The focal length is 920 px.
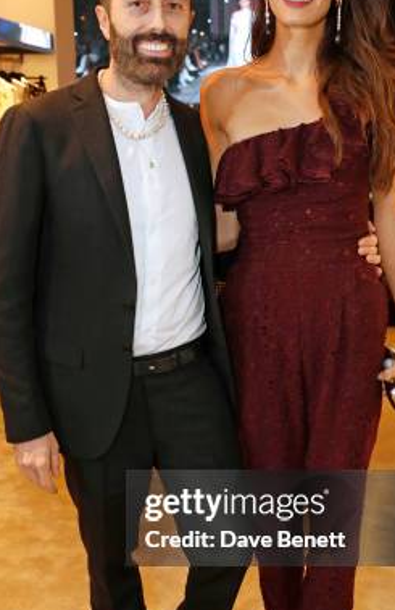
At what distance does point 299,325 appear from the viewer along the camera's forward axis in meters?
1.95

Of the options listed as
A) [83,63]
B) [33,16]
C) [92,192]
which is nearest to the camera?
[92,192]

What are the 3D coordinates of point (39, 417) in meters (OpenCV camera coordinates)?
(-0.32, 0.23, 1.88)

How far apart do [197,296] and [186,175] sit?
0.26 m

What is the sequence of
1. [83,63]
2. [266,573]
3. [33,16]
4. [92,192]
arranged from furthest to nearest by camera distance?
[83,63] → [33,16] → [266,573] → [92,192]

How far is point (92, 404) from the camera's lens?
191 cm

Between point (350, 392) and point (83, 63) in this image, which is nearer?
point (350, 392)

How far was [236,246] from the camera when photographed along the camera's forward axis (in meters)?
2.09

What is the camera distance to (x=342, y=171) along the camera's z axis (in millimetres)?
1954

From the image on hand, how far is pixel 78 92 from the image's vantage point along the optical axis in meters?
1.89

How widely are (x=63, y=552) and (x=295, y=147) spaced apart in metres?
1.90

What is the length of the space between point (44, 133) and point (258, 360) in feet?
2.13

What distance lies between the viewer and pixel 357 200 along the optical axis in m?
1.99

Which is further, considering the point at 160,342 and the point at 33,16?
the point at 33,16

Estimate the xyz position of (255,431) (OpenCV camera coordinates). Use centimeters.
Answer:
(13, 28, 203)

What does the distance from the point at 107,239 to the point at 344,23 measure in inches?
28.5

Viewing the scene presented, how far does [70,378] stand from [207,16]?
9533mm

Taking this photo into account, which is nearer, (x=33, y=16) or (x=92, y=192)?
(x=92, y=192)

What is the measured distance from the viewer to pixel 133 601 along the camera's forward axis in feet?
6.87

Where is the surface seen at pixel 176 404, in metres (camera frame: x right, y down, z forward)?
(-0.04, 0.21, 1.98)

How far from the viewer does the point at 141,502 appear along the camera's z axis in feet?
6.68

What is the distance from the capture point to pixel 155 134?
1.93 meters

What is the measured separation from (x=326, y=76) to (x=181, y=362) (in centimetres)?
69
